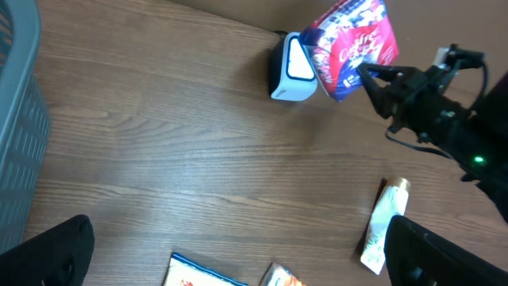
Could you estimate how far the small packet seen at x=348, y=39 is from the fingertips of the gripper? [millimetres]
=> 413
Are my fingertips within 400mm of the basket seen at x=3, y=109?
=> Yes
